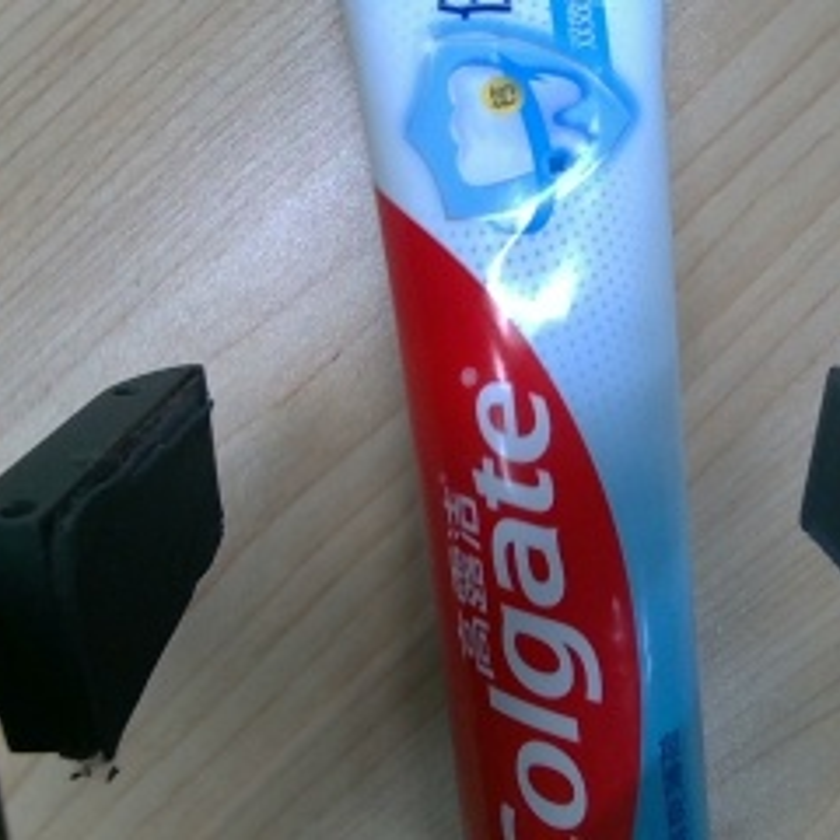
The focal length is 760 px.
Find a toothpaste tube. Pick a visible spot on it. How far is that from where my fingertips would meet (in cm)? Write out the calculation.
Where the fingertips would meet: pixel (533, 433), depth: about 11.2 cm
Toothpaste tube: pixel (512, 82), depth: about 10.1 cm
Forward = object depth - fingertip depth = 10.1 - 11.2 = -1.1 cm
Right of the fingertips: about -0.4 cm
Down from the fingertips: about -4.7 cm
Total distance = sqrt(forward^2 + right^2 + down^2) = sqrt((-1.1)^2 + (-0.4)^2 + (-4.7)^2) = 4.8 cm
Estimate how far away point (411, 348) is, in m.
0.108
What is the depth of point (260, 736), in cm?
13.5
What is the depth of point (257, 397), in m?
0.129
